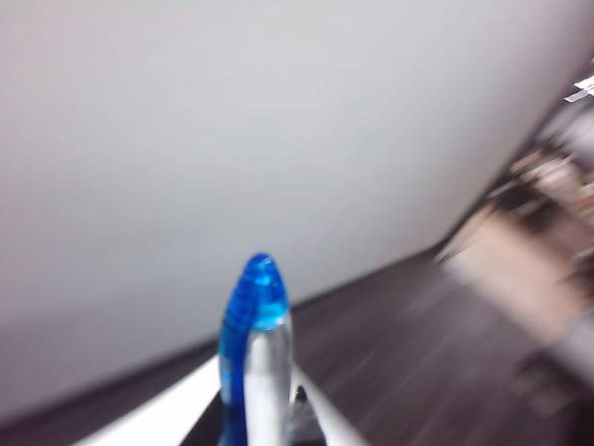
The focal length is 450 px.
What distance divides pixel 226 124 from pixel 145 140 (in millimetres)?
72

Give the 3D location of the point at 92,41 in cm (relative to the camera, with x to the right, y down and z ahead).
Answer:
(-11.6, -10.4, 26.0)

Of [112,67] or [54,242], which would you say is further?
[54,242]

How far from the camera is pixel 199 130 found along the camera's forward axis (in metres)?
0.361

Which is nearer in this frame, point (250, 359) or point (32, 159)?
point (250, 359)

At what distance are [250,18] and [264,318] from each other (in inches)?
11.42

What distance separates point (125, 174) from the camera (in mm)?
343

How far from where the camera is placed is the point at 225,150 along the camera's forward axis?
1.306ft

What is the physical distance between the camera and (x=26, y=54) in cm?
24.2

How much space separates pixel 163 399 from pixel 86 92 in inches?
14.14

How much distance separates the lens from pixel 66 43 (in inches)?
9.92

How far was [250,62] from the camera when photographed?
13.70 inches

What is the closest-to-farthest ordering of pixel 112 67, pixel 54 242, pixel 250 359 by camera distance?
pixel 250 359 < pixel 112 67 < pixel 54 242

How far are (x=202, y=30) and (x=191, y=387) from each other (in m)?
0.402

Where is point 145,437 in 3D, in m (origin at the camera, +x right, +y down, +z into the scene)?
(-0.155, 0.219, 0.463)

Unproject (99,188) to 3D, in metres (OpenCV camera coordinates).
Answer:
(-0.146, -0.025, 0.337)

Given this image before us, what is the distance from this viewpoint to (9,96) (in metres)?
0.252

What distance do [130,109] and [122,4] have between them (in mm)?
69

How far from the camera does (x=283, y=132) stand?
0.436 metres

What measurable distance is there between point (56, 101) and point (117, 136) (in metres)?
0.049

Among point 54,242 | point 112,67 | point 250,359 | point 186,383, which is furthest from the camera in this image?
point 186,383

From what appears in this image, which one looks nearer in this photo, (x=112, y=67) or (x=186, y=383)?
(x=112, y=67)

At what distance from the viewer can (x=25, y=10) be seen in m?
0.228
